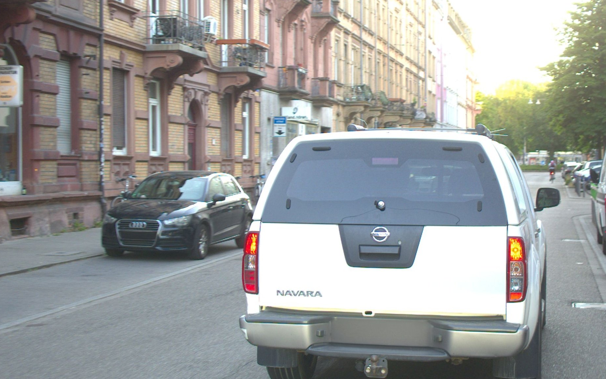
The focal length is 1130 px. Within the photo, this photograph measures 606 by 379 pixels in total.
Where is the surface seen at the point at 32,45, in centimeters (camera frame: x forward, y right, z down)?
(2213, -533, -281)

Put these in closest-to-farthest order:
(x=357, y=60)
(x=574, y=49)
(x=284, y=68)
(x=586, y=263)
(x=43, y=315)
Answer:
(x=43, y=315) → (x=586, y=263) → (x=284, y=68) → (x=357, y=60) → (x=574, y=49)

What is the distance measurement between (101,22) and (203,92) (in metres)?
7.60

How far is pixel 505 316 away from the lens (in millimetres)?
6358

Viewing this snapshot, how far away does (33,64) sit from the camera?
22.4 metres

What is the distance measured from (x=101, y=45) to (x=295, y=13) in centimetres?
1810

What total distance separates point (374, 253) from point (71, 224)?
18.1 meters

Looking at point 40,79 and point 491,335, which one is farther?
point 40,79

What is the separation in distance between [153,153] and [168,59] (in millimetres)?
2412

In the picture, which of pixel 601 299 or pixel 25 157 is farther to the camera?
pixel 25 157

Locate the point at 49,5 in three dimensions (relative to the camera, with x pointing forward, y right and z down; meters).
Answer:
(22.43, -5.06, -3.64)

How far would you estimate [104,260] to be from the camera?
58.2 ft

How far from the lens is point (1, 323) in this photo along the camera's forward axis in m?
11.4

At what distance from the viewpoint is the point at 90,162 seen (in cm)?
2519

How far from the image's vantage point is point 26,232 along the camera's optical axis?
21805 mm

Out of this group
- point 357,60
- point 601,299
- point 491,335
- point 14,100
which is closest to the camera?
point 491,335

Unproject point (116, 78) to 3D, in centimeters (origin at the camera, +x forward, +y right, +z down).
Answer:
(2646, -439, -259)

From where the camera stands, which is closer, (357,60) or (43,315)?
(43,315)

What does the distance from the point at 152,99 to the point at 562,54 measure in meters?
53.8

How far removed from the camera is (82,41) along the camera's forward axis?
24538 millimetres

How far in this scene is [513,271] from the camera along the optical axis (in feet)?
20.8

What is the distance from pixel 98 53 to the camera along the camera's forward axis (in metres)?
25.4

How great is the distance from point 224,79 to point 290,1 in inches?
347
